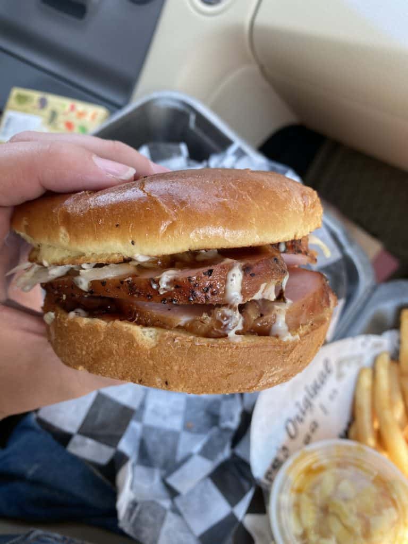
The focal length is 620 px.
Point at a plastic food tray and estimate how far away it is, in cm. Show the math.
Location: (217, 139)
Opposite edges: (140, 100), (371, 289)
Apparent size = √((371 - 140)² + (289 - 100)²) = 298 px
Real size ≈ 20.0 cm
Depth = focal length × real size / apparent size = 620 × 20.0 / 298 = 41.6 cm
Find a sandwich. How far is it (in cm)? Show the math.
Location: (181, 279)
Opposite edges: (27, 266), (334, 295)
Apparent size = √((334 - 27)² + (295 - 266)²) = 308 px
Real size ≈ 11.1 cm
Depth = focal length × real size / apparent size = 620 × 11.1 / 308 = 22.3 cm
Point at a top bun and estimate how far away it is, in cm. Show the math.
Location: (168, 217)
Opposite edges: (16, 229), (318, 201)
Apparent size = √((318 - 16)² + (229 - 201)²) = 303 px
Real size ≈ 10.5 cm
Depth = focal length × real size / apparent size = 620 × 10.5 / 303 = 21.5 cm
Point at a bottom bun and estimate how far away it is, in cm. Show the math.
Location: (183, 355)
Opposite edges: (52, 344), (309, 362)
Apparent size = √((309 - 52)² + (362 - 344)²) = 258 px
Real size ≈ 9.4 cm
Depth = focal length × real size / apparent size = 620 × 9.4 / 258 = 22.6 cm
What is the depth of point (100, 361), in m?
0.232
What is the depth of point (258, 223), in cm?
21.1
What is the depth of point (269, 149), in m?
0.509
